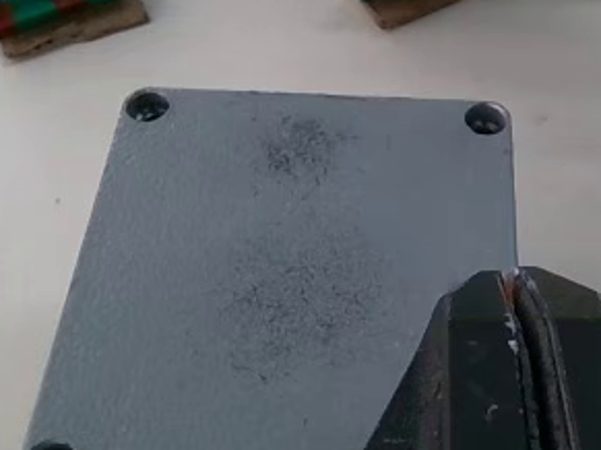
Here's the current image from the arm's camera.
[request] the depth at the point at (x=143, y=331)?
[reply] About 127 millimeters.
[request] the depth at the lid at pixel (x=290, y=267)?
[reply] About 129 millimeters.
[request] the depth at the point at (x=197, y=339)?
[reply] About 125 millimeters.
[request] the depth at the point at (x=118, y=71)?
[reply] About 248 millimeters.
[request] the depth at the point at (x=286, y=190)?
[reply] About 139 millimeters.
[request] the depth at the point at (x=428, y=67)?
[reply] About 236 millimeters.
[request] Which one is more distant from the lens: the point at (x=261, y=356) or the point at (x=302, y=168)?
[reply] The point at (x=302, y=168) is deeper.
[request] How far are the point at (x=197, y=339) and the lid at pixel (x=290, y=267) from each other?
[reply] About 18 millimeters.
